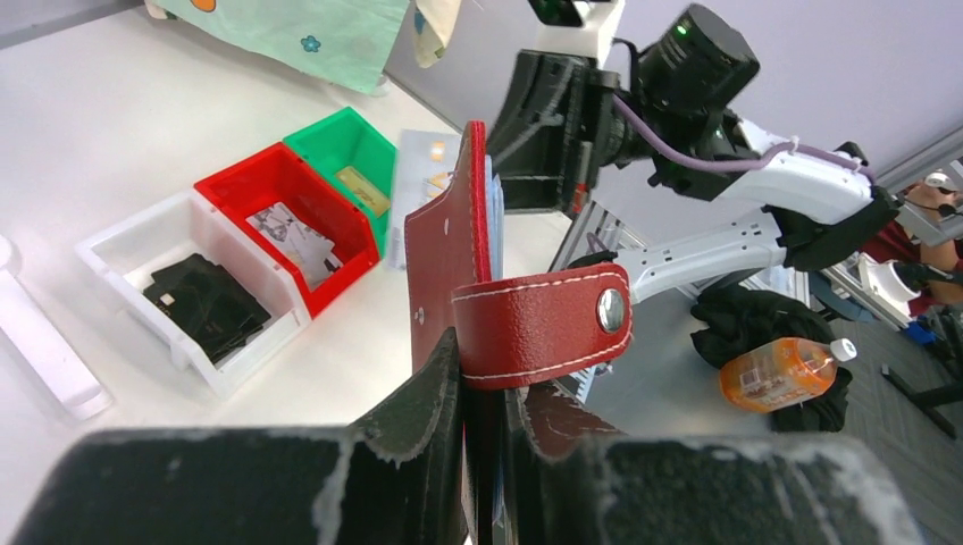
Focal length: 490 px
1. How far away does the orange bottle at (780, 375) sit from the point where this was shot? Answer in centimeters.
75.5 cm
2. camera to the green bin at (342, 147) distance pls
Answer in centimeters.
67.9 cm
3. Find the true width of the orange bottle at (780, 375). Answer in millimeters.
102 mm
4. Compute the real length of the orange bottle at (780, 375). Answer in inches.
8.0 in
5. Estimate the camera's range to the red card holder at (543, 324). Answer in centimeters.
9.6 cm
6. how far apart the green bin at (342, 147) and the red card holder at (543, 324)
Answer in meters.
0.648 m
